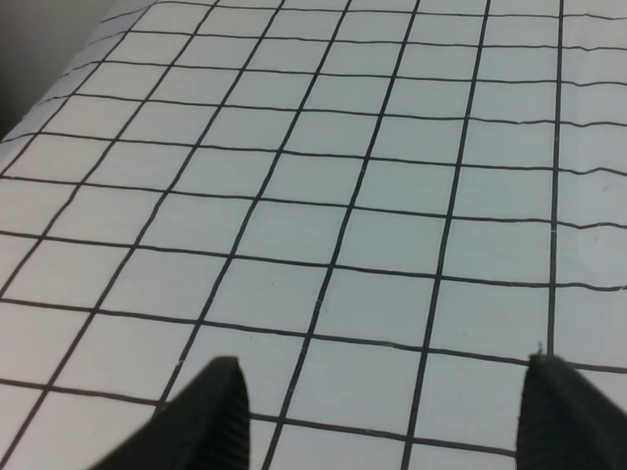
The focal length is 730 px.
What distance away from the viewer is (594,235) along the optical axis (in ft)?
1.053

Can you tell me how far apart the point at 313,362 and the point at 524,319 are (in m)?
0.087

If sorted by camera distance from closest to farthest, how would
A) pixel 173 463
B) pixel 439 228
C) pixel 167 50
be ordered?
1. pixel 173 463
2. pixel 439 228
3. pixel 167 50

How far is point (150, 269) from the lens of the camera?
0.341 metres

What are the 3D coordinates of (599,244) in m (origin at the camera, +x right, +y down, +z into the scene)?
(0.127, 0.004, 0.316)

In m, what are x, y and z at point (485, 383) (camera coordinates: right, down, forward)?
(0.065, 0.056, 0.273)

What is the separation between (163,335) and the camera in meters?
0.311

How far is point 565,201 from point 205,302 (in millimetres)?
173

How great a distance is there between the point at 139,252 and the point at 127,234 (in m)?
0.016

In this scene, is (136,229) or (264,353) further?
(136,229)

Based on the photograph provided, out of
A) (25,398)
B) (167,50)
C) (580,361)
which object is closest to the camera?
(580,361)

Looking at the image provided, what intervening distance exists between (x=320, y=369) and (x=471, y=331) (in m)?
0.062

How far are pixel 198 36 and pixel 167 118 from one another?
94mm

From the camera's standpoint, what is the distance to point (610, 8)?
0.466 metres

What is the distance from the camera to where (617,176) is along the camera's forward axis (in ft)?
1.142

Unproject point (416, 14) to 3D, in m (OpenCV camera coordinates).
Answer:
(0.069, -0.149, 0.488)

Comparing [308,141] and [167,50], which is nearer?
[308,141]

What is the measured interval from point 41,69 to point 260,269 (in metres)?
0.547

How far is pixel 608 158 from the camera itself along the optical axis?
1.174ft

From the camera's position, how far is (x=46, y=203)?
1.263 feet

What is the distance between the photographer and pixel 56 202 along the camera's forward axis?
15.16 inches

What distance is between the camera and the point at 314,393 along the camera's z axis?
11.02 inches

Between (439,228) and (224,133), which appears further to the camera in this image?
(224,133)
